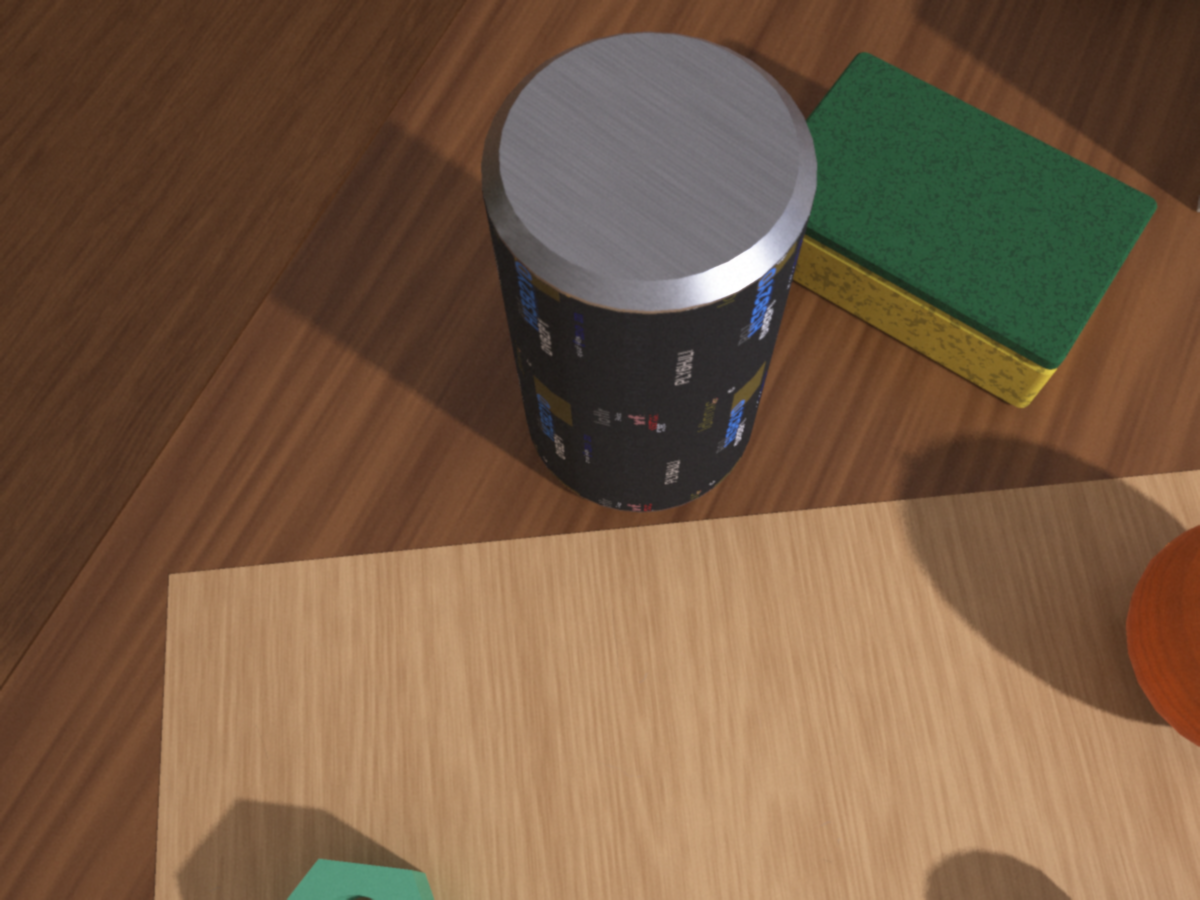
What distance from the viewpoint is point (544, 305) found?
0.224 m

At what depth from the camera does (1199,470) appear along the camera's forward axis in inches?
12.69

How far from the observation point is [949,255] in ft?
1.031

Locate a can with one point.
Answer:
(645, 257)

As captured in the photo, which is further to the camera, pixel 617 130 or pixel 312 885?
pixel 312 885

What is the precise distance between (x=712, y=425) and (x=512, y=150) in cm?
8.5

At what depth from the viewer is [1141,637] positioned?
0.275 meters

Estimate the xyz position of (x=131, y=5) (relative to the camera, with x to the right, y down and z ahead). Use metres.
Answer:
(-0.636, -0.603, 1.545)

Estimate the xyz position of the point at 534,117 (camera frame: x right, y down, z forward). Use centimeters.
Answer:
(-1.3, -6.5, 22.3)

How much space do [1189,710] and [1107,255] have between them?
0.408 feet

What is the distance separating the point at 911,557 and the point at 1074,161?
123 millimetres

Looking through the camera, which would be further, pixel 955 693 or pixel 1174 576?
pixel 955 693

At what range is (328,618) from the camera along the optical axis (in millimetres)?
311

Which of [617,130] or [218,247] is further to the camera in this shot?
[218,247]

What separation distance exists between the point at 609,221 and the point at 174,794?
0.190 m

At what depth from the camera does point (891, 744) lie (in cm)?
29.5

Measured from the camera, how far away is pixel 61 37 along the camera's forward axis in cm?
152.6

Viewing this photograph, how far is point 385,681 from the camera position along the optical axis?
30.4 centimetres
